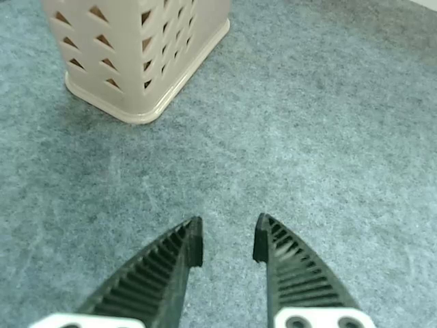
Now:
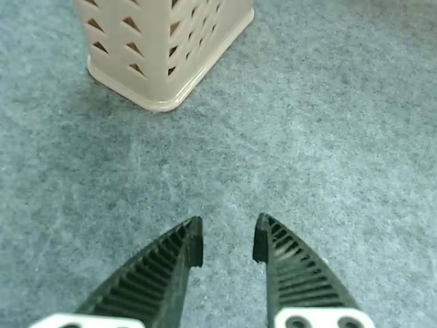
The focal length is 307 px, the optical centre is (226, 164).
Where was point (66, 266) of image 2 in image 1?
[48, 281]
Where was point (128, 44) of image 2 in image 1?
[102, 60]
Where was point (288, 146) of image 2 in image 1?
[266, 152]
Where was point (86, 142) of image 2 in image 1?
[65, 157]
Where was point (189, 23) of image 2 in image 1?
[161, 38]
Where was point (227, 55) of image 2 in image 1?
[204, 65]
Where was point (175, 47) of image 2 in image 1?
[149, 61]
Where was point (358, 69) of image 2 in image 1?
[333, 74]
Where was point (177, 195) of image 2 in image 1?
[158, 205]
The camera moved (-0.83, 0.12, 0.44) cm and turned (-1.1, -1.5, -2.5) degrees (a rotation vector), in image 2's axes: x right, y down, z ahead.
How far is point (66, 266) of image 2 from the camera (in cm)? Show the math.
Same point in image 1: (48, 281)
Lens distortion: small
Without the rotation = (48, 281) rotated by (1.1, 1.5, 2.5) degrees = (55, 265)
Parallax in x = 55 - 66 = -11 px
Pixels from centre = 55 - 226 = -171 px
Depth = (focal length * move right - pixels from centre * move ahead) / parallax = (307 * (-0.83) - (-171) * 0.44) / (-11) = (-254.81 - (-75.24)) / (-11) = -179.57 / (-11) = 16.3 cm
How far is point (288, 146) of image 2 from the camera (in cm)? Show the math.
Same point in image 1: (266, 152)
Lens distortion: small
Without the rotation = (266, 152) rotated by (1.1, 1.5, 2.5) degrees = (275, 148)
Parallax in x = 275 - 288 = -13 px
Pixels from centre = 275 - 226 = 49 px
Depth = (focal length * move right - pixels from centre * move ahead) / parallax = (307 * (-0.83) - 49 * 0.44) / (-13) = (-254.81 - 21.56) / (-13) = -276.37 / (-13) = 21.3 cm
